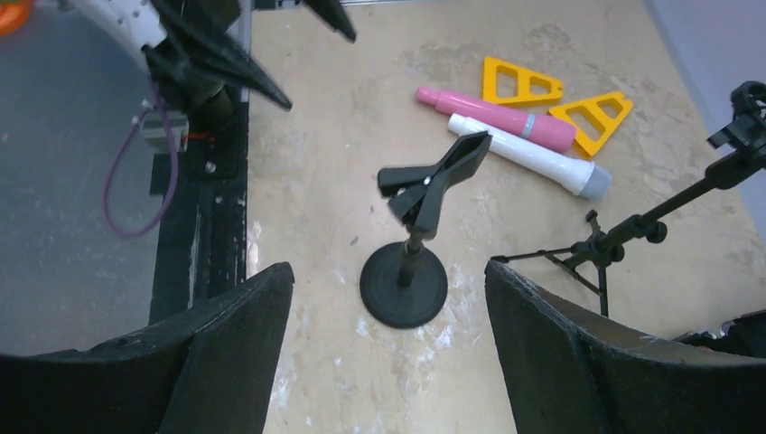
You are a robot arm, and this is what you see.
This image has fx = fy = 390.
By how much, and which way, is the round-base stand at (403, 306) off to the side of the gripper, in mm? Tell me briefly.
Maybe 18 millimetres right.
Is the gripper going to be short of the round-base stand even after moving 100 millimetres in the direction it points? Return a boolean.
true
